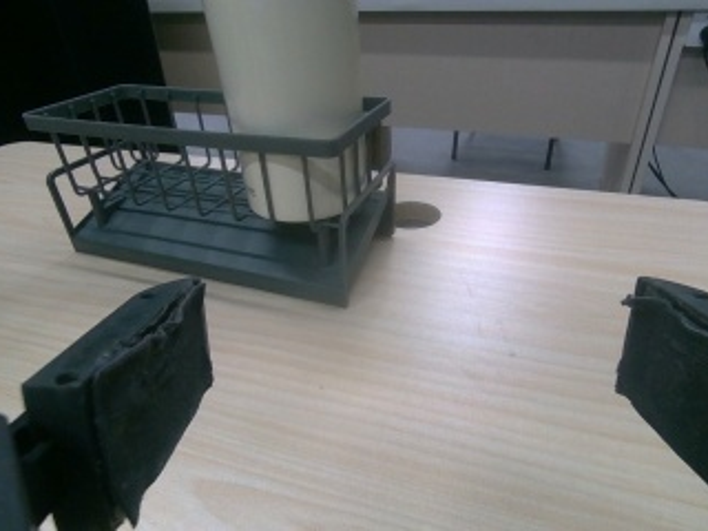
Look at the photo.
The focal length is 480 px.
Input: Quick one: depth of pixel (370, 209), in metres?
Output: 0.333 m.
Input: Quick one: depth of pixel (118, 277), in metres?
Output: 0.339 m.
Input: Quick one: depth of pixel (527, 60), in metres?
Output: 1.390 m.
Input: Quick one: depth of pixel (34, 357), in metres?
Output: 0.272 m.
Input: Quick one: depth of pixel (702, 277), in metres?
Output: 0.305 m.
Input: Quick one: depth of pixel (552, 122), in metres?
Output: 1.465 m.
Input: Determine the distance from pixel (527, 60) to pixel (118, 277). Give it in metres.
Output: 1.390 m.
